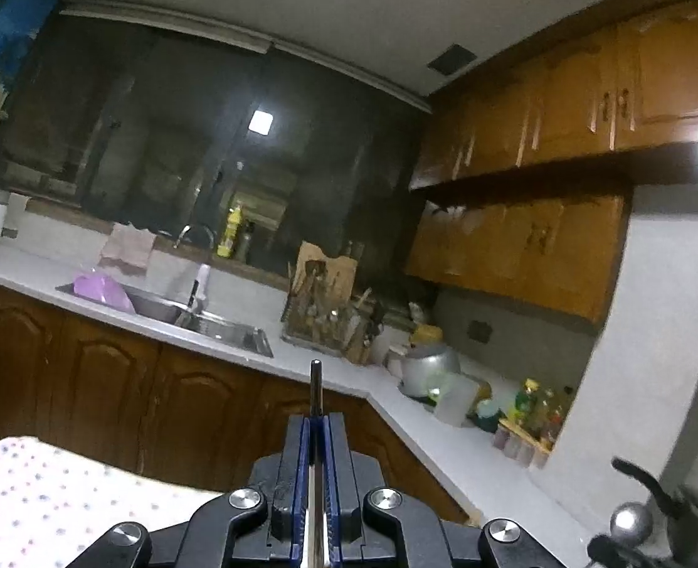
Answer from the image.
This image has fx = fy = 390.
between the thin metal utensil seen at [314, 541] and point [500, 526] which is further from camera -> The thin metal utensil seen at [314, 541]
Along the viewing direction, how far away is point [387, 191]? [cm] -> 204.6 centimetres
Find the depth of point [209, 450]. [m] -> 1.170 metres
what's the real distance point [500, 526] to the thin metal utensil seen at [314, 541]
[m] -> 0.062 metres
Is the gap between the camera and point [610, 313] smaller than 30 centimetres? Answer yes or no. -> No
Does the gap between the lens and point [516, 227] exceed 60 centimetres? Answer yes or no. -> Yes
